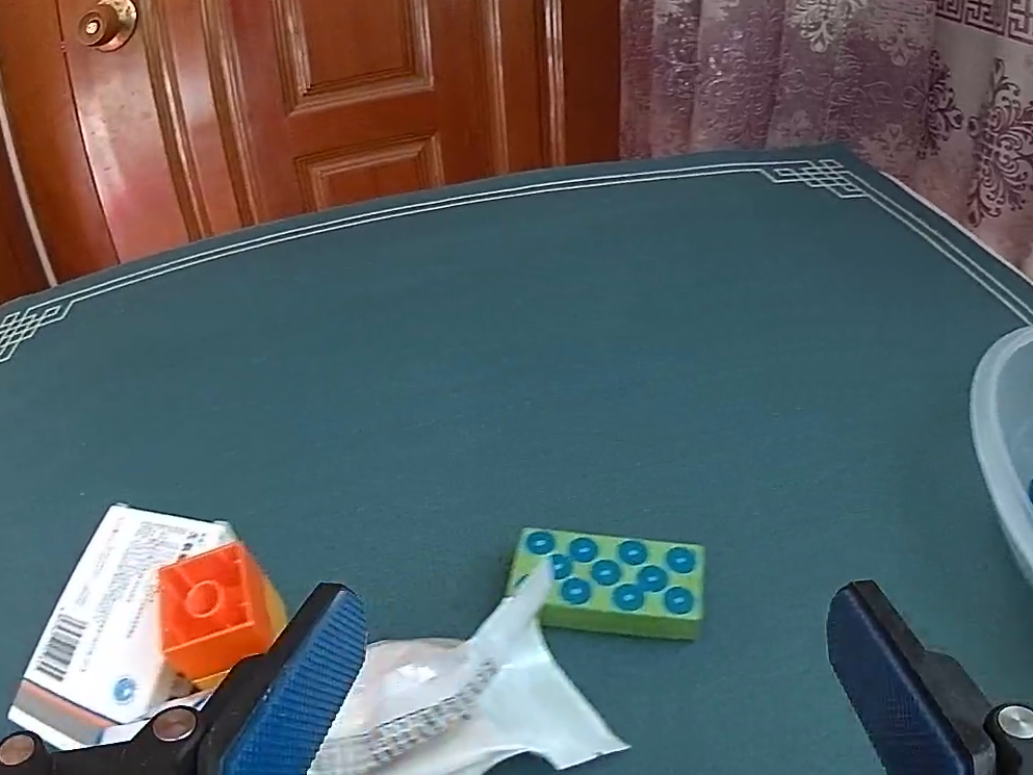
the white printed plastic packet at (437, 709) distance from lens: 13.2 centimetres
camera-nearest of the orange block at (217, 606) and the green studded brick at (645, 588): the orange block
the green studded brick at (645, 588) span across: 3.1 centimetres
Euclidean distance the orange block at (217, 606) to the green studded brick at (645, 588): 12.9 centimetres
the green studded brick at (645, 588) actual length: 6.1 centimetres
